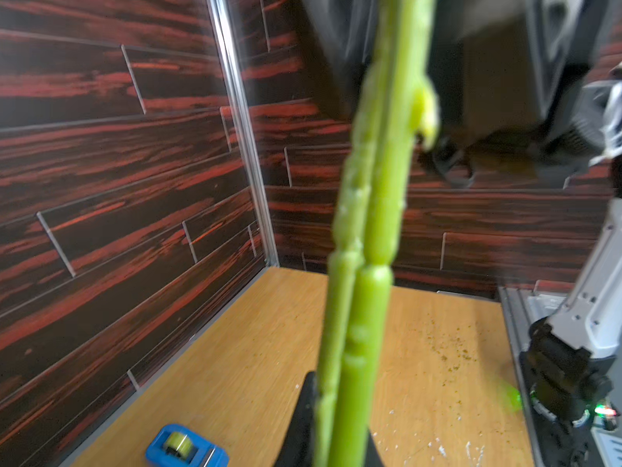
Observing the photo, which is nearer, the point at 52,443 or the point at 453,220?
the point at 52,443

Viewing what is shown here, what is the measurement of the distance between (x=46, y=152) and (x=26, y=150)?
0.020 metres

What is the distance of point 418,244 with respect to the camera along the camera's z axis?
0.691 meters

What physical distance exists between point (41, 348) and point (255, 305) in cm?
41.8

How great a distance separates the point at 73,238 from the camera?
0.452 m

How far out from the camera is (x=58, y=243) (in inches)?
17.15

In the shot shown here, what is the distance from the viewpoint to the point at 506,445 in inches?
14.90

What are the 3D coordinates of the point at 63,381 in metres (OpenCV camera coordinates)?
(-0.416, 0.233, 0.456)

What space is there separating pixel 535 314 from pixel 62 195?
3.087 feet

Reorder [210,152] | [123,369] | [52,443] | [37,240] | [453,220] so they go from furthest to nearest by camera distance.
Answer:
[210,152] → [453,220] → [123,369] → [52,443] → [37,240]

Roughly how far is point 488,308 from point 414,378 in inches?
11.02

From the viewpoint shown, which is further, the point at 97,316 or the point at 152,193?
the point at 152,193

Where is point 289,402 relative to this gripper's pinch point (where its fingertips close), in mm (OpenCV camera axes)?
(-44, 246, 396)

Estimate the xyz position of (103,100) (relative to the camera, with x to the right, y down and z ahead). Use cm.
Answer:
(-35.8, -21.6, 47.3)

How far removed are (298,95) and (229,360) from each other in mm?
617

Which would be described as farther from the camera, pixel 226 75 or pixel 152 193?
pixel 226 75

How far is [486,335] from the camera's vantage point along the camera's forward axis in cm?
54.9

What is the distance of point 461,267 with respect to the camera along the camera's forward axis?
2.183ft

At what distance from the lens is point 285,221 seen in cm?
85.6

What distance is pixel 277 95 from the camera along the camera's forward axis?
2.271ft

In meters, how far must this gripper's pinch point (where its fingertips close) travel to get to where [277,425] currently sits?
0.453

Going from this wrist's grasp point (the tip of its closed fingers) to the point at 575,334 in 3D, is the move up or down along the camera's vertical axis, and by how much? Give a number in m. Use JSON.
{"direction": "down", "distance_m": 0.080}

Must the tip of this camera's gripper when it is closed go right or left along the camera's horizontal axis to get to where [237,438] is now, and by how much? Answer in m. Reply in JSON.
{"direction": "left", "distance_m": 0.130}

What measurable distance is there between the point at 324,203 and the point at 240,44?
1.431 ft

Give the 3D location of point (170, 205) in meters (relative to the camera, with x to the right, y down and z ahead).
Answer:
(-0.312, -0.057, 0.598)

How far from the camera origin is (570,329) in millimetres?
349

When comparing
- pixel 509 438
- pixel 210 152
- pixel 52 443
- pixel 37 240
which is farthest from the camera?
pixel 210 152
